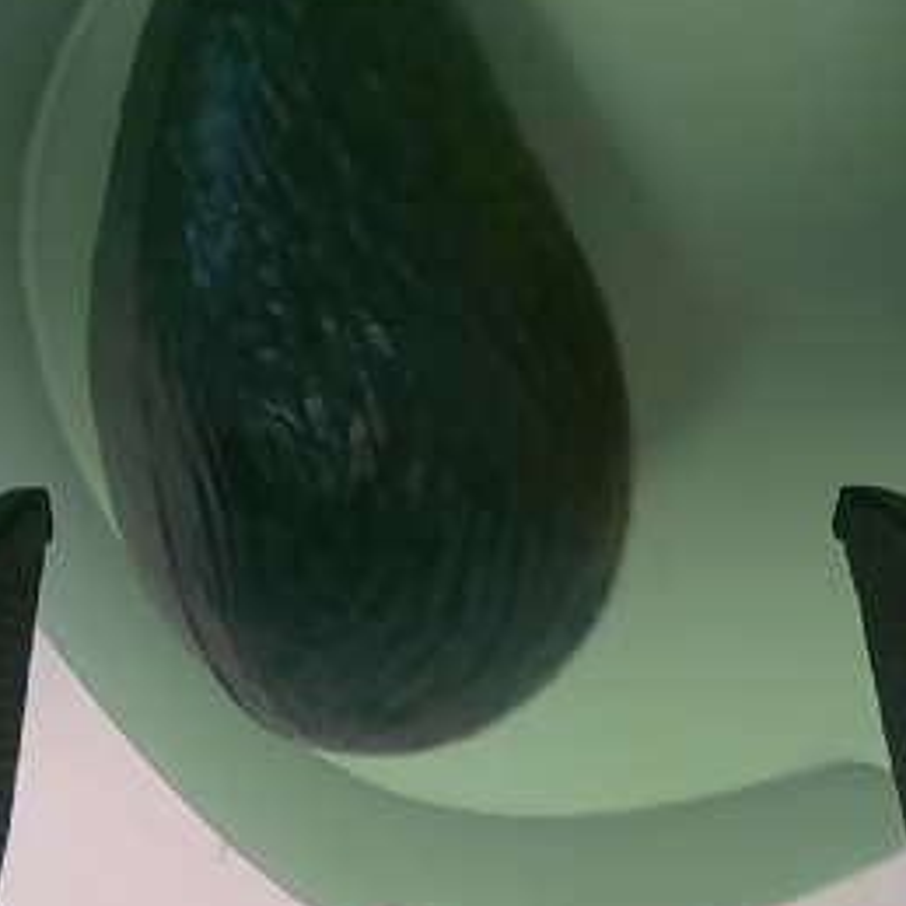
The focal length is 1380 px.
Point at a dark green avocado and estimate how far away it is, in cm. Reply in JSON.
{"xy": [351, 348], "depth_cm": 13.7}
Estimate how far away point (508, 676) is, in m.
0.157
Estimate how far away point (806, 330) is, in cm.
18.1
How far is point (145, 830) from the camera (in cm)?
20.7
